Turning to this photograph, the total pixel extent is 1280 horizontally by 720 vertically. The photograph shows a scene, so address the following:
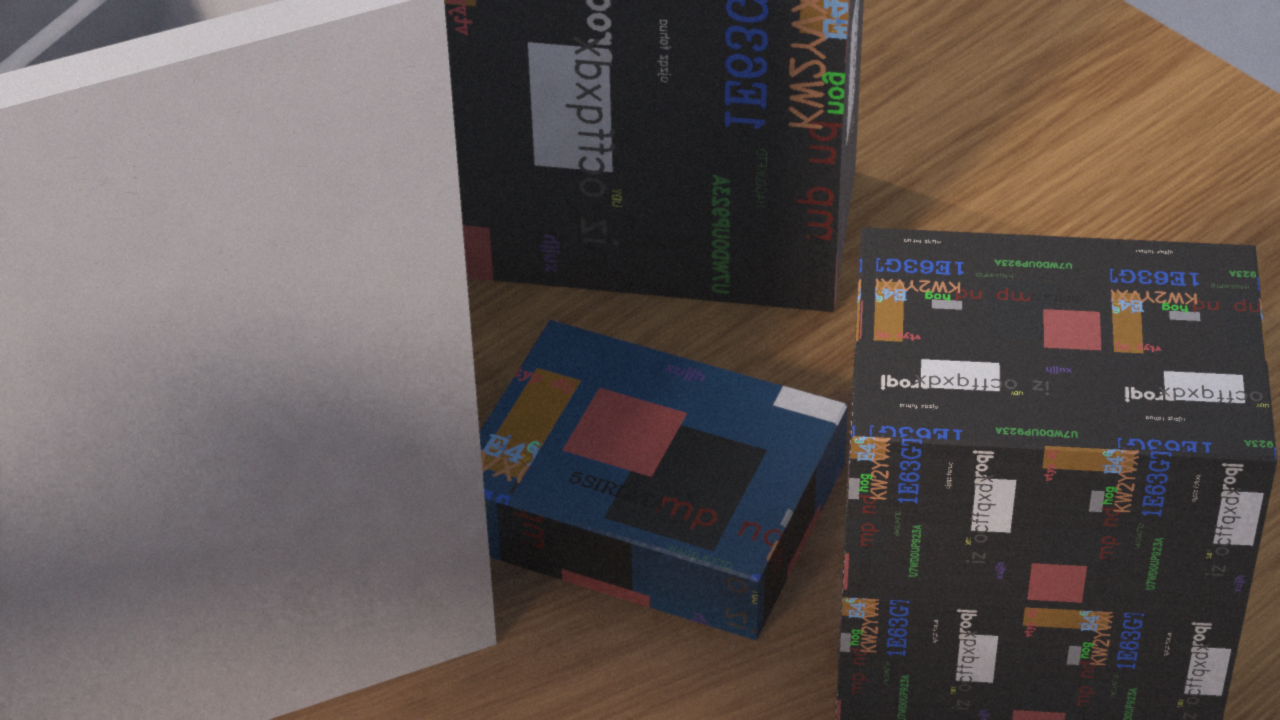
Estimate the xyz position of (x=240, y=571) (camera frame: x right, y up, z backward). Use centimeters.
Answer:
(-9.9, -5.3, -70.1)

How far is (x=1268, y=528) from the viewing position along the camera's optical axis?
30.94 inches

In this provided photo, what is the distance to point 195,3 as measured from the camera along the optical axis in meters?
0.86

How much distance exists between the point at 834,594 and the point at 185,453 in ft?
0.64

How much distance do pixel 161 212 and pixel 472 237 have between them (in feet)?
0.79

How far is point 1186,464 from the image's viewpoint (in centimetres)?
60.6

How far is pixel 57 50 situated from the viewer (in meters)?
0.93

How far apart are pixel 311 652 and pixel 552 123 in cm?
17.5

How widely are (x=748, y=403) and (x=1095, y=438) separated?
0.628 ft

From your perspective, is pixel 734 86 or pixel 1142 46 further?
pixel 1142 46

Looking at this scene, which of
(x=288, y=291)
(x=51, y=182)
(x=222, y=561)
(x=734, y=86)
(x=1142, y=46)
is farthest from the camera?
(x=1142, y=46)

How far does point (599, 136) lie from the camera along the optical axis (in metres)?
0.81

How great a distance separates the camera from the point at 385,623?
73.6 cm

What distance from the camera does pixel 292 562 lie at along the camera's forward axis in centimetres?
70.6

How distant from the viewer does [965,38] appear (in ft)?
3.09

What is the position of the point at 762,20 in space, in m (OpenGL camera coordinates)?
(0.034, 0.093, -0.774)

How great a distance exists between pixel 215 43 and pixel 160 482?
0.12m

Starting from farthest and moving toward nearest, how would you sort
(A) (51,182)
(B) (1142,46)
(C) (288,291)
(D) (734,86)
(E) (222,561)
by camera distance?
(B) (1142,46), (D) (734,86), (E) (222,561), (C) (288,291), (A) (51,182)

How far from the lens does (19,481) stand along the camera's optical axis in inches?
25.63

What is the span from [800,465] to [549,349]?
8.3 cm

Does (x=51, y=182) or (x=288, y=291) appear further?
(x=288, y=291)

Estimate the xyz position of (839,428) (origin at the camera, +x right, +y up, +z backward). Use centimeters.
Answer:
(5.5, -1.9, -78.5)
